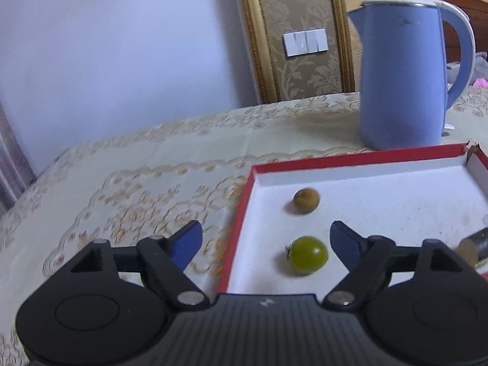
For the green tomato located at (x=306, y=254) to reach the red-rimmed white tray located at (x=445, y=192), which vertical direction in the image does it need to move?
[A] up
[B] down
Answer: A
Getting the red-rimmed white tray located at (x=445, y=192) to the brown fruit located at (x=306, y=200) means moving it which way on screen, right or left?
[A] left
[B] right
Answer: A
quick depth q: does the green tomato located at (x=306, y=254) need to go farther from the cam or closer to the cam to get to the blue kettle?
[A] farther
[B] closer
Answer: A
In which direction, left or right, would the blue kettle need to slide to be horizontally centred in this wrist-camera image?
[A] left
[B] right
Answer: A
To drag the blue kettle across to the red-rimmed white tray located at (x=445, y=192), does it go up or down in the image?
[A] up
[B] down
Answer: B
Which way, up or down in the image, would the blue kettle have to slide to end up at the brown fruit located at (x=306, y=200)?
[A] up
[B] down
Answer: B
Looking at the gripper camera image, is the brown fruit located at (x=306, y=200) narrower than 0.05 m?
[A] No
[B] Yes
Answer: B
